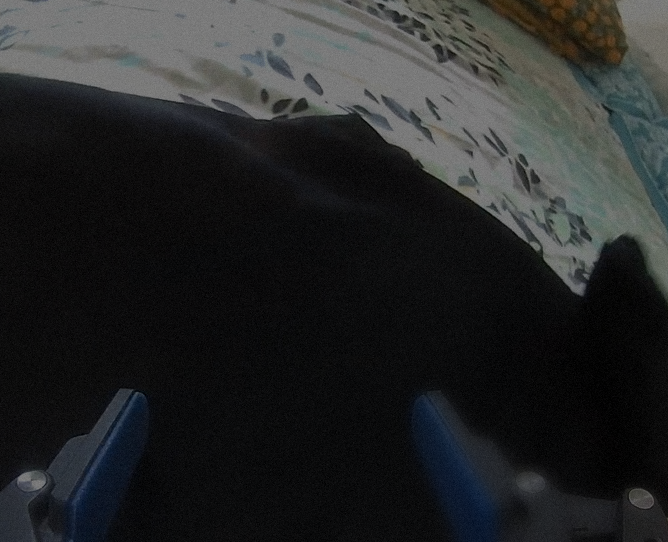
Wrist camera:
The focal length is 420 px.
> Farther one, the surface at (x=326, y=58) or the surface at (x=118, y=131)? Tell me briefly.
the surface at (x=326, y=58)
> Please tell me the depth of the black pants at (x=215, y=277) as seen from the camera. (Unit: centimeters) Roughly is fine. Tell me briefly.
Estimated at 16 cm.
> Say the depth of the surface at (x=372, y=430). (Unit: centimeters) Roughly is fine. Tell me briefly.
About 17 cm.
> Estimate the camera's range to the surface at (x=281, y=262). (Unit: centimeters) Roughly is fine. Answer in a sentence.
It's roughly 18 cm from the lens.
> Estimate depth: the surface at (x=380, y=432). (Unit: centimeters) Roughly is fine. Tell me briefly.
17 cm from the camera.
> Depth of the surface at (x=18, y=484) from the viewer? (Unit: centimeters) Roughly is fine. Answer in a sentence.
That's 6 cm.
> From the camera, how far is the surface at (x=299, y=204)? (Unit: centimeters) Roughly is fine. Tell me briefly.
Estimated at 20 cm.
